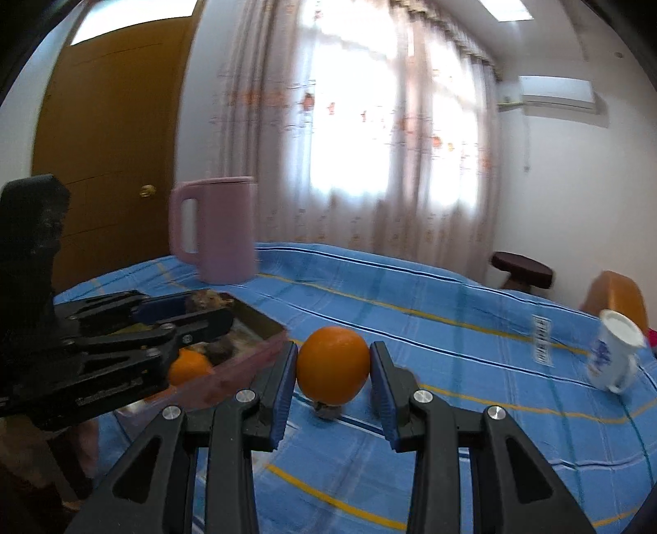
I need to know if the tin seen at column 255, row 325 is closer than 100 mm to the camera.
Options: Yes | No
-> No
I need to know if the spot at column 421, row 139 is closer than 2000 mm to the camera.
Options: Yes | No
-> Yes
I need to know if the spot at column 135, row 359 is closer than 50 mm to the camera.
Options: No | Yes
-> No
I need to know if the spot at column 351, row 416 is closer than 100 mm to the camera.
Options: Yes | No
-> No
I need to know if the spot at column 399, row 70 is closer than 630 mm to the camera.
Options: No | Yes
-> No
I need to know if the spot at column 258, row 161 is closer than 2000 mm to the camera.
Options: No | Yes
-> Yes
